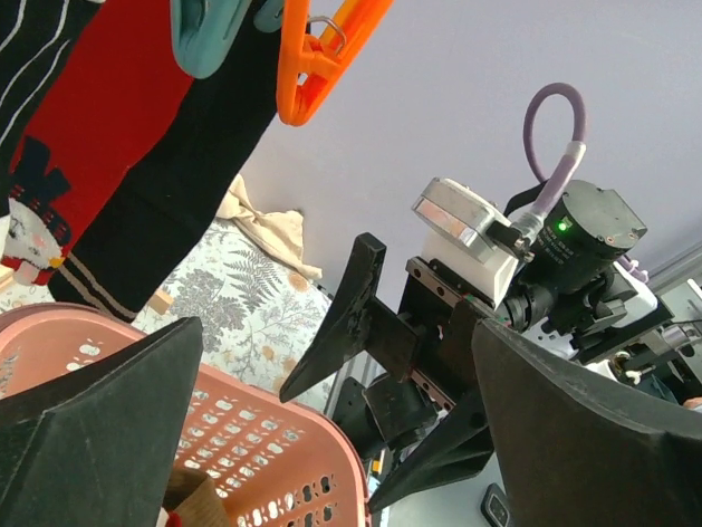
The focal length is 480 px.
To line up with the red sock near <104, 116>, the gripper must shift left.
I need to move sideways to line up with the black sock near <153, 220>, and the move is 115 mm to the left.
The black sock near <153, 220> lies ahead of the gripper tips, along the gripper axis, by 127 mm.
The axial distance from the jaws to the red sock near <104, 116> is 146 mm.
